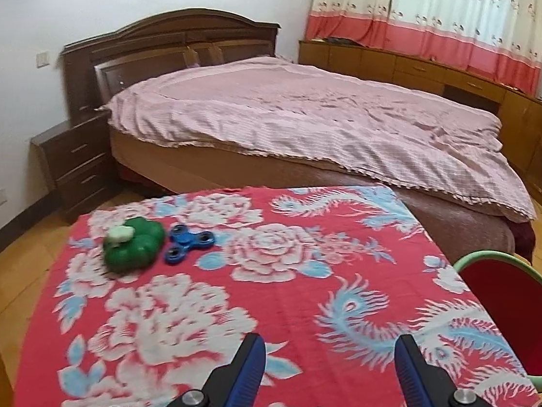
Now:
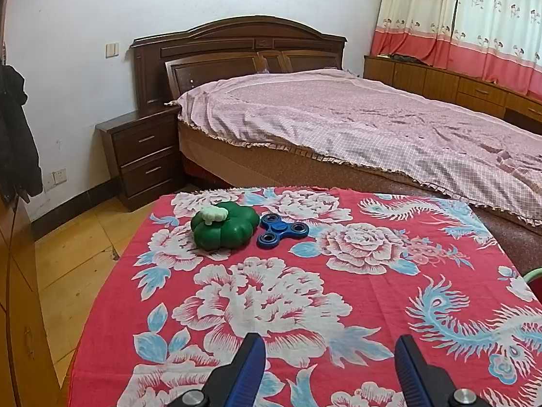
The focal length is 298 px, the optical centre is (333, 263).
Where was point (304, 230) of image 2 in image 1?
[211, 239]
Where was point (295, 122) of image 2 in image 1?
[220, 116]
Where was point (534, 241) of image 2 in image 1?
[473, 219]
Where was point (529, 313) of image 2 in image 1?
[459, 307]
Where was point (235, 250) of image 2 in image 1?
[144, 269]
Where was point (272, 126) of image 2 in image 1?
[198, 123]
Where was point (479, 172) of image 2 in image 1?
[410, 152]
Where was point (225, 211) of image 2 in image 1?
[130, 229]
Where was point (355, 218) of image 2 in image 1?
[266, 220]
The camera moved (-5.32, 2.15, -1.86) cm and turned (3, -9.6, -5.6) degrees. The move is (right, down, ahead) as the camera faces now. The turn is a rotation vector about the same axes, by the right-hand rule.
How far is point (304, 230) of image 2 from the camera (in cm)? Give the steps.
Same point in image 1: (211, 239)
Lens distortion: too large to triangulate
Estimated depth: about 39.5 cm
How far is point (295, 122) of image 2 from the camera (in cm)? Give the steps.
Same point in image 1: (220, 116)
Lens distortion: too large to triangulate
Estimated depth: about 107.9 cm
